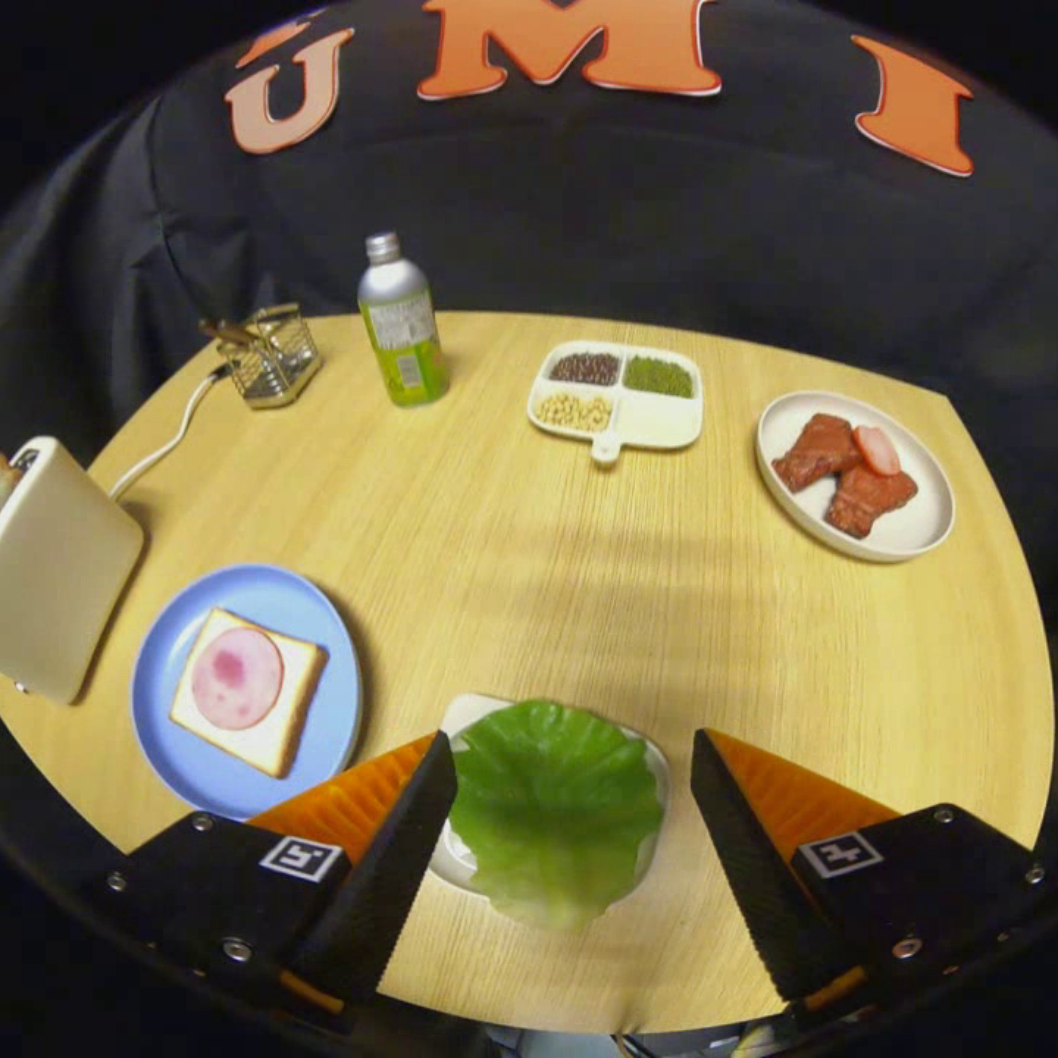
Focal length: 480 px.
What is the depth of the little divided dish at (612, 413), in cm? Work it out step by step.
Real size ≈ 15.8 cm
Opposite edges: (529, 393), (703, 415)
Apparent size = √((703 − 529)² + (415 − 393)²) = 175 px
Depth = focal length × real size ÷ apparent size = 480 × 15.8 ÷ 175 = 43.3 cm
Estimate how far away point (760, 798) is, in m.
0.099
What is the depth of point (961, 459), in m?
0.388
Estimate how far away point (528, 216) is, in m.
0.465
